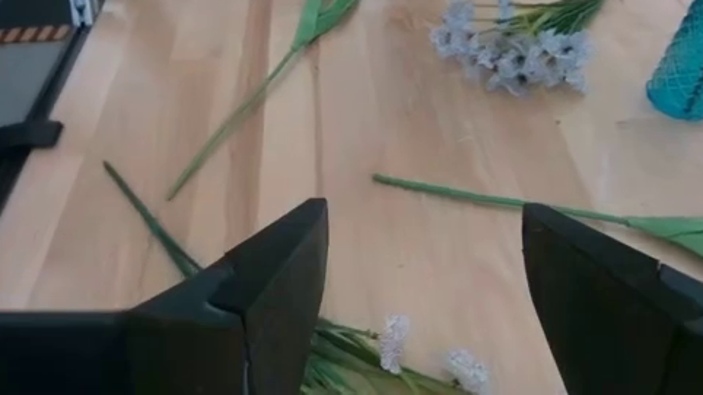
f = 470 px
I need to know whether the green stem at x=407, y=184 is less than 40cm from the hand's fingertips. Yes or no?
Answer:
yes
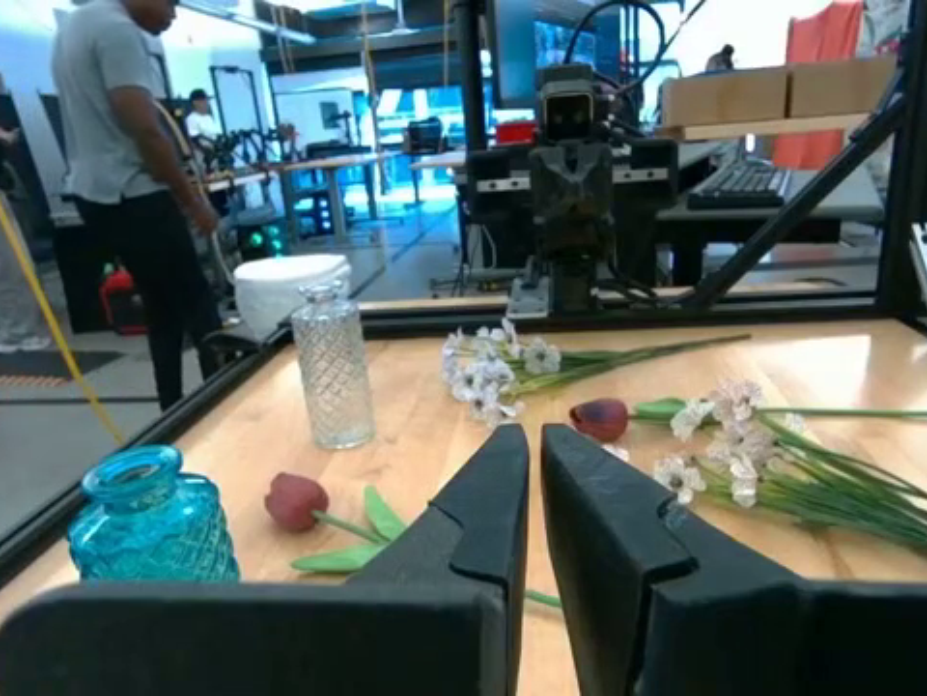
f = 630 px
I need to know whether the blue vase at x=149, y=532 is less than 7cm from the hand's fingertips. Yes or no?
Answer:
no
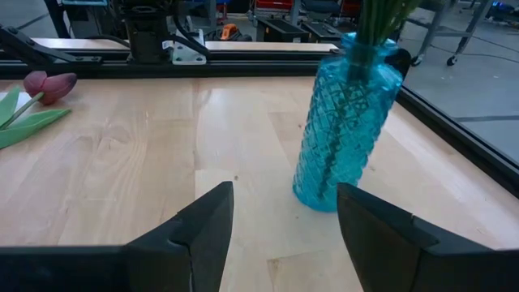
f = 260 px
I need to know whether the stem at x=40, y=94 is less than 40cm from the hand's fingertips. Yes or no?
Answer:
yes
